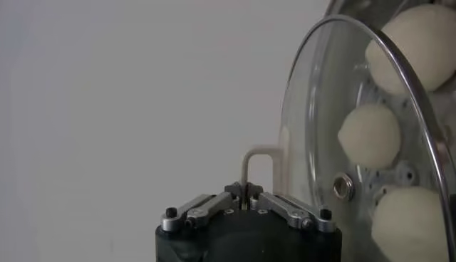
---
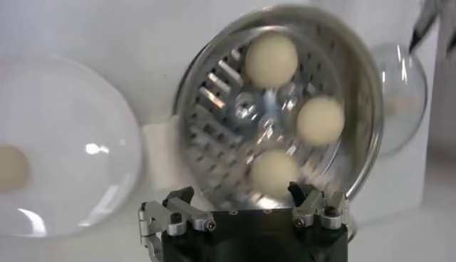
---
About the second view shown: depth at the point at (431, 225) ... 63.0 cm
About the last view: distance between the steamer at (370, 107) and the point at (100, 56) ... 45.0 cm
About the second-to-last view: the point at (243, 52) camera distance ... 54.6 cm
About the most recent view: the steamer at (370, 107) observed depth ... 33.8 cm
